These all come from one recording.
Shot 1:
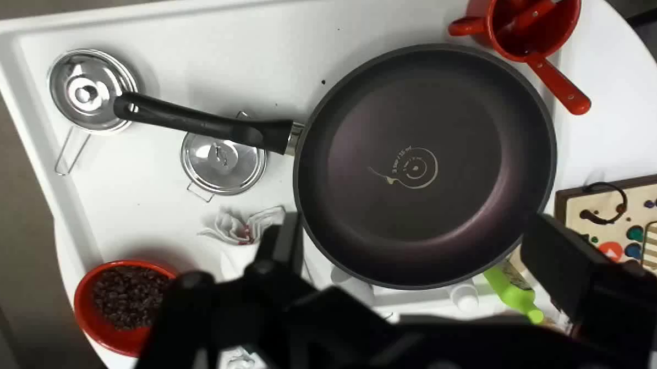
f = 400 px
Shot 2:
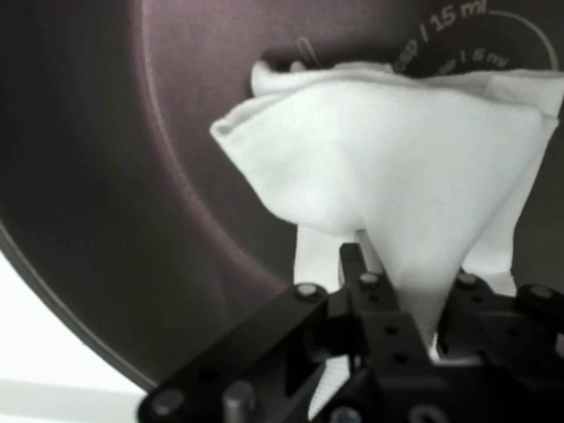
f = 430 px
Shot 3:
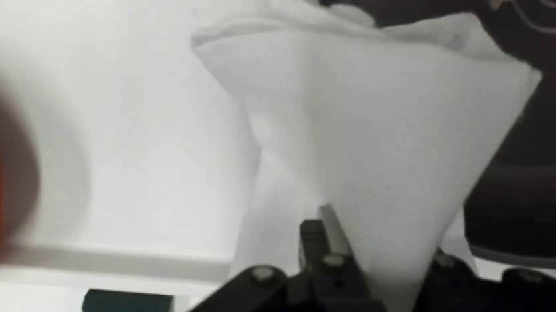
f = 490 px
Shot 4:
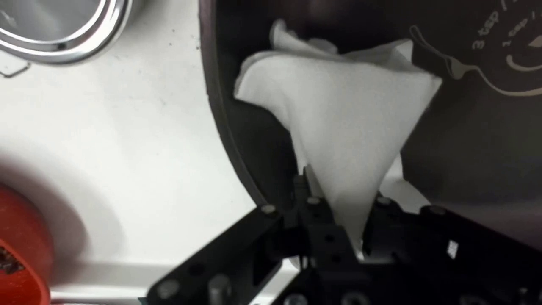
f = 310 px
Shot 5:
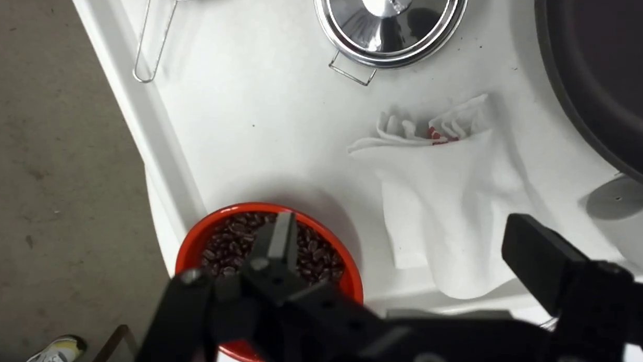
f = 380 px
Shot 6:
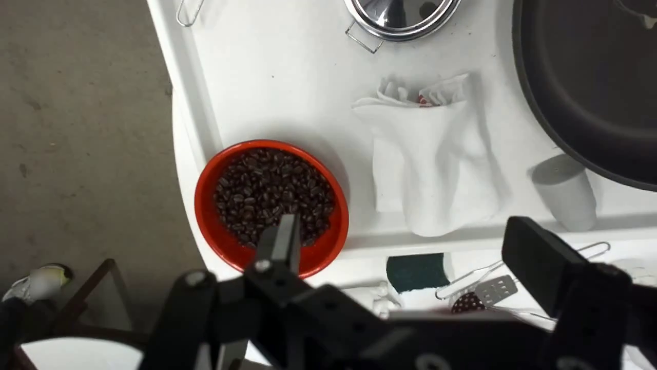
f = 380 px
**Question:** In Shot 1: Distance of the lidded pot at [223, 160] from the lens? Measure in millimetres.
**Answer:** approx. 506 millimetres

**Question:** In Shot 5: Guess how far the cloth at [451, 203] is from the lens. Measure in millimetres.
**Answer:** approx. 304 millimetres

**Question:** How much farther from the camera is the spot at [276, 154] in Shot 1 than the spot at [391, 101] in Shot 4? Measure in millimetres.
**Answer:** 385 millimetres

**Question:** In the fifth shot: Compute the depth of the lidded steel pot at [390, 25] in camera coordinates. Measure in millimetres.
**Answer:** approx. 278 millimetres

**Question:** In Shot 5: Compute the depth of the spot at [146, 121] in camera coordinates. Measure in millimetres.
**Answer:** approx. 340 millimetres

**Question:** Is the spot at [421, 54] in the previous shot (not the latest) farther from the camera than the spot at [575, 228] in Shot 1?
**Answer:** no

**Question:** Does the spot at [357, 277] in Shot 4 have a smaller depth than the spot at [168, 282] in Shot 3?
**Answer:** yes

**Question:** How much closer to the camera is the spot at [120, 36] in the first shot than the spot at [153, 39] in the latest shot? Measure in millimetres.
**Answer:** 678 millimetres

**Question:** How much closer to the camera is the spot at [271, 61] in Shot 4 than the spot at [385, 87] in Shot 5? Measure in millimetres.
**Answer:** 162 millimetres

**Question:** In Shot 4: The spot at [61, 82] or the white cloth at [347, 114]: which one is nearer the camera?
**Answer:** the white cloth at [347, 114]

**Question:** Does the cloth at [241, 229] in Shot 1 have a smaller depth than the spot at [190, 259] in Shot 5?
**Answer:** no

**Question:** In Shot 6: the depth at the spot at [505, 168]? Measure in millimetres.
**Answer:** approx. 394 millimetres

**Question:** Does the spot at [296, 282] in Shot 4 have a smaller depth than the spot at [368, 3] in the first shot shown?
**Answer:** yes

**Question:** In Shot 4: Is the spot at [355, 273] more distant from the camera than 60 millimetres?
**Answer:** yes

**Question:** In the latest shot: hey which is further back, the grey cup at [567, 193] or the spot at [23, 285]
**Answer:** the spot at [23, 285]

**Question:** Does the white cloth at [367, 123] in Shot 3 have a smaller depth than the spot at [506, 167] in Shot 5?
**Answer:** yes

